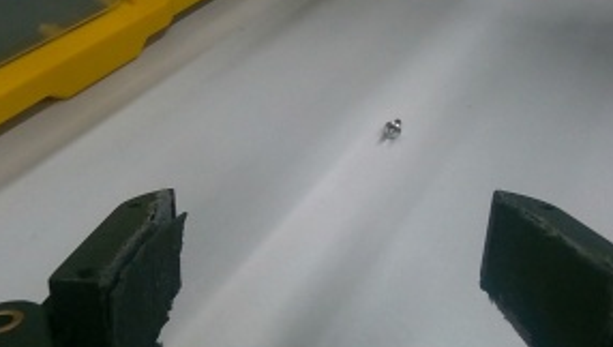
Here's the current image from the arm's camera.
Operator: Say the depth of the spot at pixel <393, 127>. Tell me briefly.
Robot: That's 26.2cm.
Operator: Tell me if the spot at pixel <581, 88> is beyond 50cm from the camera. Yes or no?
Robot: no
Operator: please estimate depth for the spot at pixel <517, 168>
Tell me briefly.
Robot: I'd say 25.5cm.
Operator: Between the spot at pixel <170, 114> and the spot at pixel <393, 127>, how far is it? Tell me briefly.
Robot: I'd say 12.3cm.
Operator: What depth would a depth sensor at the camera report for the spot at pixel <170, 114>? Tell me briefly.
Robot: Looks like 25.2cm.
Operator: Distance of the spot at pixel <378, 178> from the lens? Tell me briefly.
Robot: Maybe 24.0cm.
